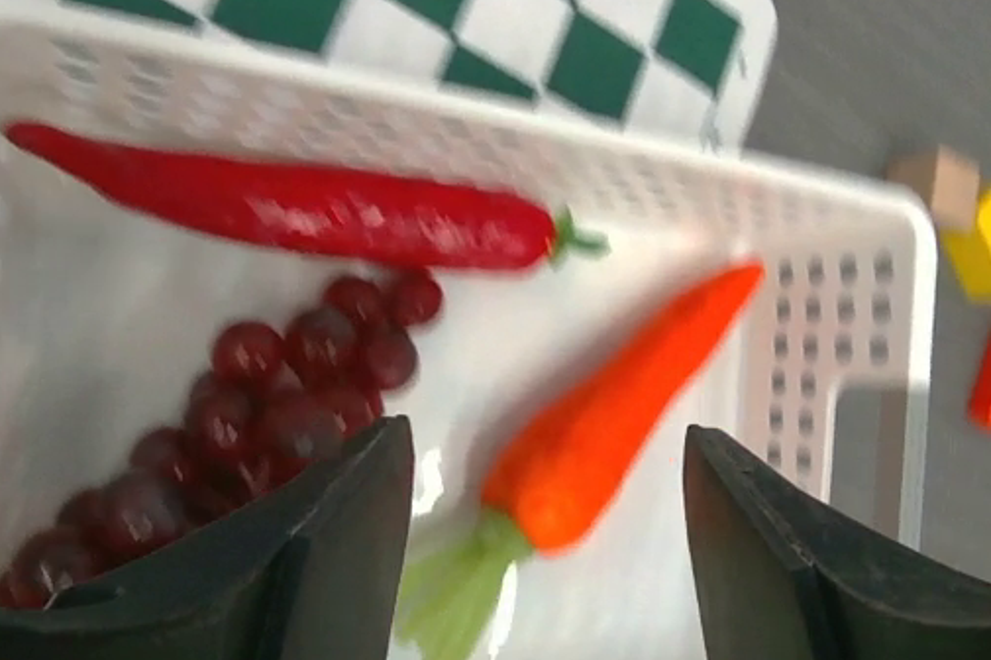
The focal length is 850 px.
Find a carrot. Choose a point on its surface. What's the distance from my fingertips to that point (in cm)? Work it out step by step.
Where the fingertips would meet: pixel (541, 438), depth ≈ 14.9 cm
Carrot: pixel (621, 391), depth ≈ 29.9 cm
Forward = object depth - fingertip depth = 29.9 - 14.9 = 15.0 cm
Right of the fingertips ≈ 2.5 cm
Down from the fingertips ≈ 0.2 cm
Straight-line distance = √(forward² + right² + down²) = √(15.0² + 2.5² + 0.2²) = 15.2 cm
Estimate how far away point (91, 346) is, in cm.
24.7
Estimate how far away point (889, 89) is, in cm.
40.6
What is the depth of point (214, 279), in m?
0.262
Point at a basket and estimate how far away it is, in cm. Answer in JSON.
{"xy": [829, 215], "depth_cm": 30.2}
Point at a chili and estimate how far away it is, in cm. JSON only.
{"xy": [297, 213], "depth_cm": 25.3}
